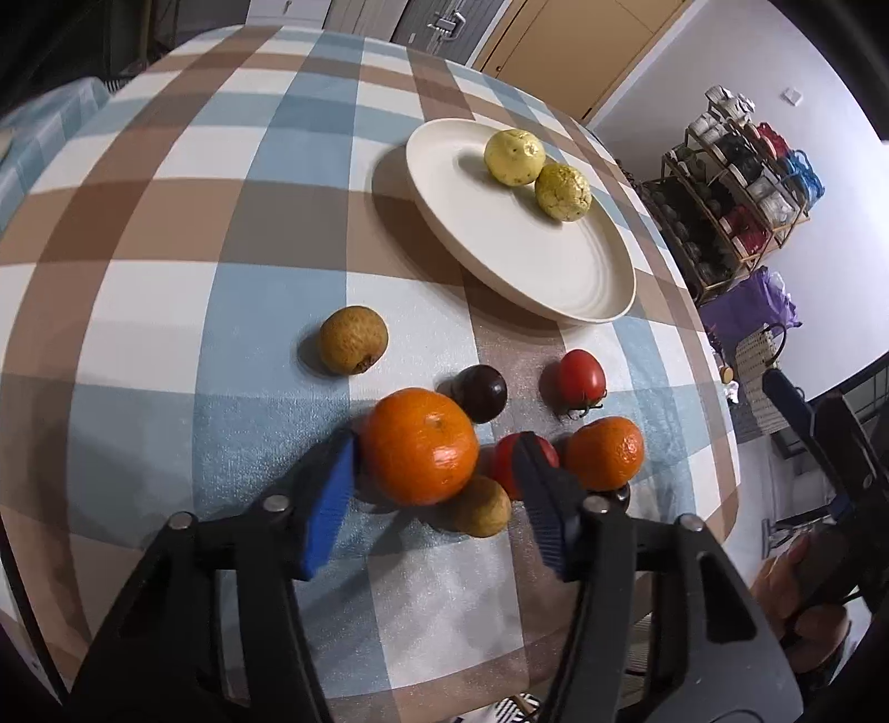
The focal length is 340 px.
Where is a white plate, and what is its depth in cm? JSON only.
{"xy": [572, 272], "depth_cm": 23.9}
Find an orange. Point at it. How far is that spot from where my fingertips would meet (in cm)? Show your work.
Where the fingertips would meet: at (434, 438), depth ≈ 13.1 cm
Orange: at (418, 440), depth ≈ 10.3 cm
Forward = object depth − fingertip depth = 10.3 − 13.1 = -2.8 cm
Right of the fingertips ≈ -0.5 cm
Down from the fingertips ≈ -0.7 cm
Straight-line distance = √(forward² + right² + down²) = √((-2.8)² + (-0.5)² + (-0.7)²) = 2.9 cm
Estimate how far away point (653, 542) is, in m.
0.06
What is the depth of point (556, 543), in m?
0.07
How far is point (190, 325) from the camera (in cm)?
11.9
